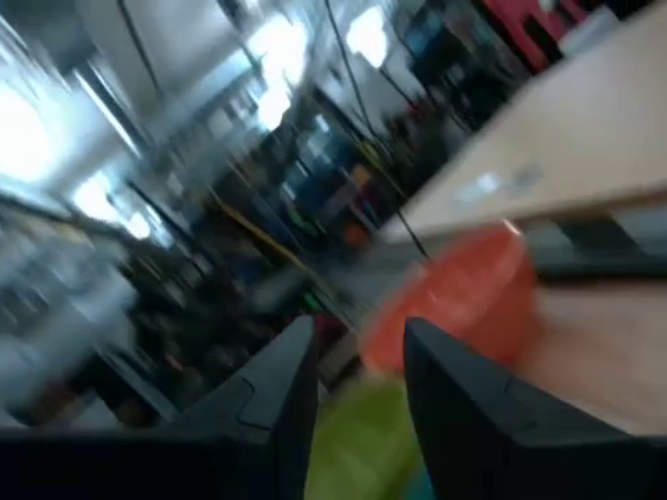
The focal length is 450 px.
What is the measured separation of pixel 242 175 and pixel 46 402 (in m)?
2.77

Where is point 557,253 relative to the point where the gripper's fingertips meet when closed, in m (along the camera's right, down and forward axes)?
(0.265, -0.015, 0.444)

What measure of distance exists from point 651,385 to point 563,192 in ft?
1.11

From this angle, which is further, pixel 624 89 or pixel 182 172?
pixel 182 172

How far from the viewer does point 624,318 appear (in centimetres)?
39.3

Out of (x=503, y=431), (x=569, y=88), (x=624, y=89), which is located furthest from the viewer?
(x=569, y=88)

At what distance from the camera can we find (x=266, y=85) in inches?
183.91

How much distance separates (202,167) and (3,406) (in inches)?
109.32

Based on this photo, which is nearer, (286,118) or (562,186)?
(562,186)

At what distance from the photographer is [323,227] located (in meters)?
4.97

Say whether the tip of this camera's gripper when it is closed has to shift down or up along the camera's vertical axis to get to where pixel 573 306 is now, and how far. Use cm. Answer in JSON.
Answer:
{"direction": "down", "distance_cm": 3.8}

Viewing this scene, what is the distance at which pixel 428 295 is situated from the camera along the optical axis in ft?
1.93

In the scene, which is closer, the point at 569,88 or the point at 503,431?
the point at 503,431

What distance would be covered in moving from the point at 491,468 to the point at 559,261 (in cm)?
52.1

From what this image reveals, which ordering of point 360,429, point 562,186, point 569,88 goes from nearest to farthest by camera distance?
point 360,429, point 562,186, point 569,88

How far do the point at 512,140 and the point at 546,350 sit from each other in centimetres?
75.8

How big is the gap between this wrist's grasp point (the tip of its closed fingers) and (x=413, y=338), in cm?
1.8

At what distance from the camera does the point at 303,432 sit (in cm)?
7.3

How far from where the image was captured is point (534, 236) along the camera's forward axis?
2.144 ft

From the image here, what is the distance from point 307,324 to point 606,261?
455 mm

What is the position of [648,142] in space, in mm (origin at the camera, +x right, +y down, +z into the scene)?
(361, -124, 525)

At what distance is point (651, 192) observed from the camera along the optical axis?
1.486 feet

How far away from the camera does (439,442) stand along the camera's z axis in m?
0.08

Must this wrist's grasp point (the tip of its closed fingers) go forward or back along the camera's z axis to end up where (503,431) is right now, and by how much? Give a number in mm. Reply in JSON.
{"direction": "back", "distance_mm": 50}

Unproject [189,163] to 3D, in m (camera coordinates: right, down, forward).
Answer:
(-1.515, -0.911, 4.652)

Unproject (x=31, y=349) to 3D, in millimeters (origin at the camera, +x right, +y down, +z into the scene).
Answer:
(-2575, 844, 3690)

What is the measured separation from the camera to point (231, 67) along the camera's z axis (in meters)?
4.38
